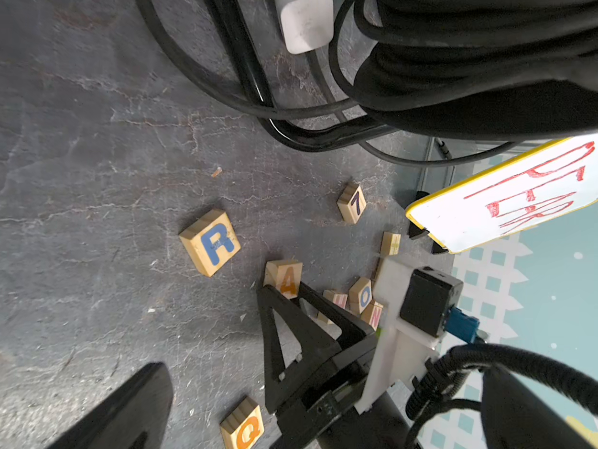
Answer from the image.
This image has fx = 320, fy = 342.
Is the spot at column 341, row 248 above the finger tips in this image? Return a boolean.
True.
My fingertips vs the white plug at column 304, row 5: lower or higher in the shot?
The fingertips are lower in the shot.
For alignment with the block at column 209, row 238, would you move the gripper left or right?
Confirmed: left.
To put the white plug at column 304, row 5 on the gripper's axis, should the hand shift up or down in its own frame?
Shift up.
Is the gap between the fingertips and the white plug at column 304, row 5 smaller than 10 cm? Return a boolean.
false
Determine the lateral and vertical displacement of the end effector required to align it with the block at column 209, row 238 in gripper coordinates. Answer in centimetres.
Go 7.2 cm to the left and 2.4 cm down.
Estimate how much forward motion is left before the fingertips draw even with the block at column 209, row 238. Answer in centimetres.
Something like 11.0 cm.
